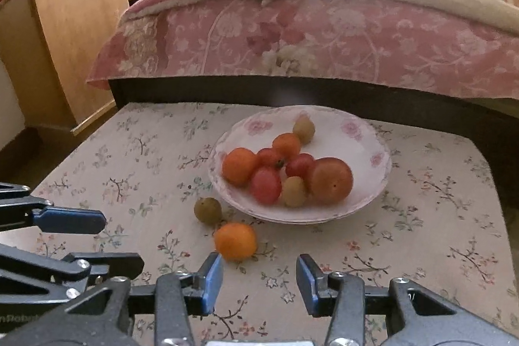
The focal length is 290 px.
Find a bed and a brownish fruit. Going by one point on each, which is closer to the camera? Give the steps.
Bed: at (334, 40), depth: about 32.2 cm
Brownish fruit: at (208, 210), depth: about 26.2 cm
Depths: 26.2 < 32.2
Closer: brownish fruit
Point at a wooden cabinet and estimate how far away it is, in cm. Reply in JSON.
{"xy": [62, 40], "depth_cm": 60.8}
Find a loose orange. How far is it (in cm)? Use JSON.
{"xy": [236, 241], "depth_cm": 22.6}
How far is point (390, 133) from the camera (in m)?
0.34
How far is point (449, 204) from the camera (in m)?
0.25
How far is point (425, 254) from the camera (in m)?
0.22
